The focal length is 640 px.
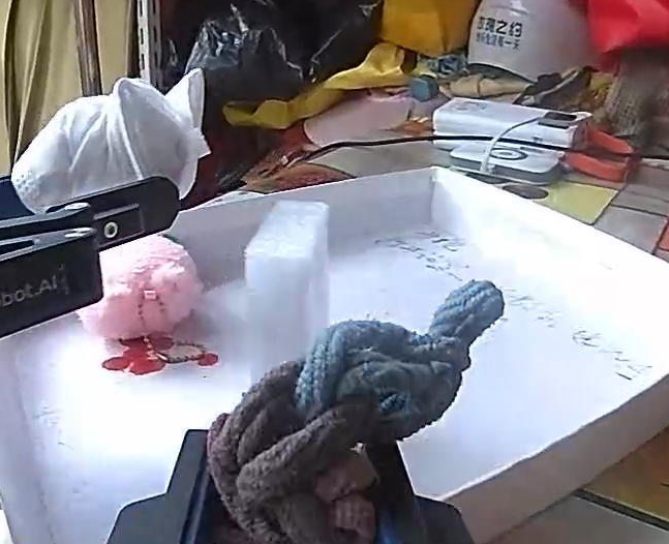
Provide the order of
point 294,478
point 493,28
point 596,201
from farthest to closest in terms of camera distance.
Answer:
point 493,28 → point 596,201 → point 294,478

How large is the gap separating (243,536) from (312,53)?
3.331ft

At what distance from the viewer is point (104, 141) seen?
8.43 inches

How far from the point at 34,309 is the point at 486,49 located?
35.04 inches

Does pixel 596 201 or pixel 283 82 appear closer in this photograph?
pixel 596 201

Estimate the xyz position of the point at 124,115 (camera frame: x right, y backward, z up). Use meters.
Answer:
(-0.072, -0.208, 0.054)

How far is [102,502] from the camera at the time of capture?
212 millimetres

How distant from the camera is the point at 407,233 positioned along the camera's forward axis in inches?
17.35

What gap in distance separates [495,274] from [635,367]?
11.3 cm

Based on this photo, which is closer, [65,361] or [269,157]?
[65,361]

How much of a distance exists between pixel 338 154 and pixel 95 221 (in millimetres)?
438

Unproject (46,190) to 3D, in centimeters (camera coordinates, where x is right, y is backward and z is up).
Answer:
(-10.6, -21.8, 3.1)

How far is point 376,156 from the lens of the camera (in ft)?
1.986

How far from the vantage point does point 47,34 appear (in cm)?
123.5

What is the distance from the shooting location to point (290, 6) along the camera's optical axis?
1.077 meters

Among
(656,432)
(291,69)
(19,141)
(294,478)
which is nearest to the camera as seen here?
(294,478)

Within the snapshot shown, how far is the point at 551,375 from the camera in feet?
0.926

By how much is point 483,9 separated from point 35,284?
35.95 inches

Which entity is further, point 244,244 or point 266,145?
point 266,145

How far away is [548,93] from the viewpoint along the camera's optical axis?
0.836 m

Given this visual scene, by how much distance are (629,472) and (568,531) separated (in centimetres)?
4.3

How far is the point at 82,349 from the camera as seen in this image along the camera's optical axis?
30.5 centimetres

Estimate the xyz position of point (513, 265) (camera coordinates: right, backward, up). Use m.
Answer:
(0.111, -0.386, 0.004)
